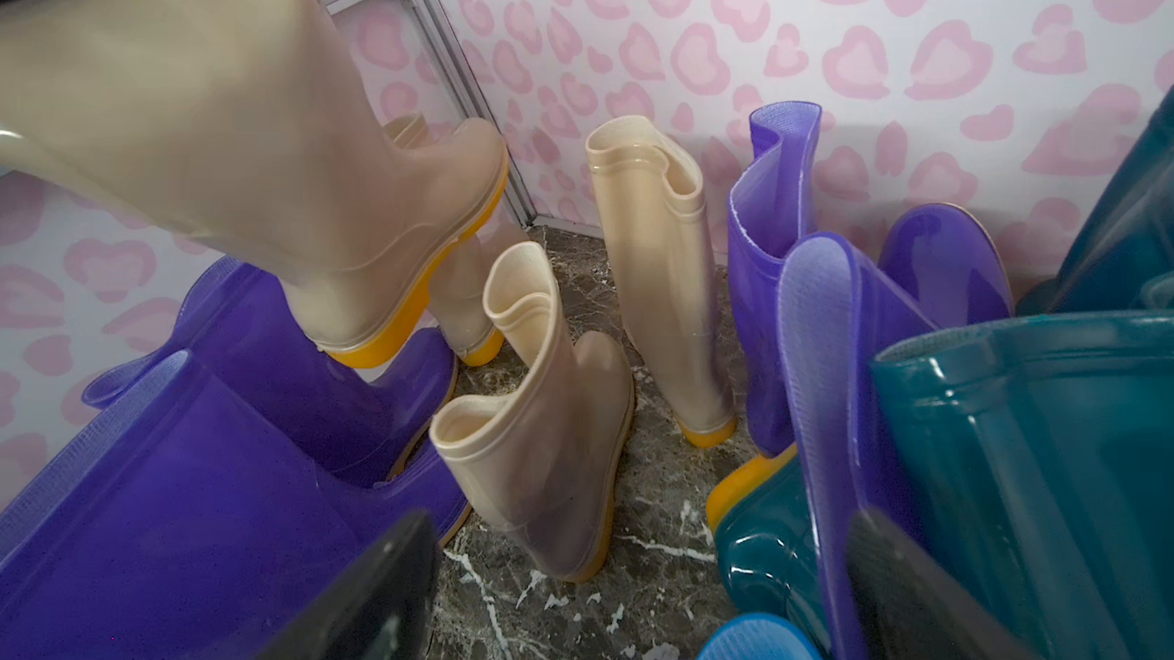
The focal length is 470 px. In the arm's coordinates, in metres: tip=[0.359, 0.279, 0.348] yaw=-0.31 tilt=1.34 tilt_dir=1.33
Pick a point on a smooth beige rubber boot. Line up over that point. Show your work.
Smooth beige rubber boot: pixel (164, 87)
Going straight down, the gripper lands at: (711, 650)
Offset right in the image ≈ -0.210 m
Offset up in the image ≈ 0.177 m
Image right, in the arm's axes = (cos(yaw), sin(yaw)) = (cos(-0.31), sin(-0.31)) = (0.952, -0.305)
Image up, in the arm's axes = (-sin(yaw), cos(yaw)) = (0.305, 0.952)
Move = offset right × image right + offset up × image up = -0.210 × (0.952, -0.305) + 0.177 × (0.305, 0.952) = (-0.146, 0.233) m
Goal = tip + move = (0.359, 0.279) + (-0.146, 0.233) = (0.213, 0.512) m
Distance to move = √((-0.146)² + 0.233²) = 0.275 m
Already lined up (within 0.02 m)? 0.275 ≥ 0.02, so no
